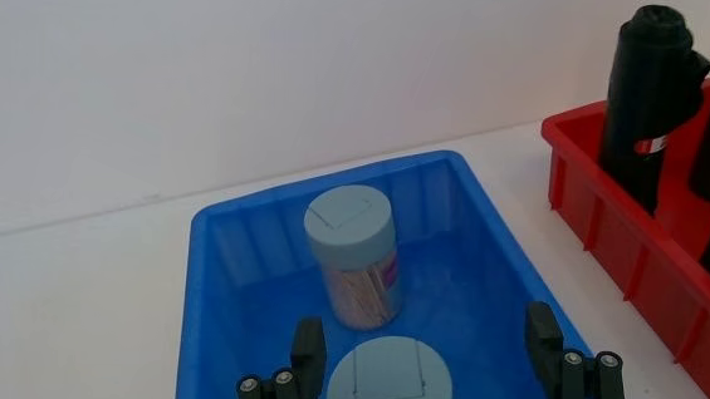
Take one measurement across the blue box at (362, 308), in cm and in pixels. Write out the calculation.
Actual size ~ 17.4 cm
Edges: (182, 328), (547, 288)
Size in the image = sqrt((547 - 182)**2 + (328 - 288)**2) = 367 px
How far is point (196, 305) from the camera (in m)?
0.243
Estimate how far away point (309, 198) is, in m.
0.315
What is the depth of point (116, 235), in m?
0.393
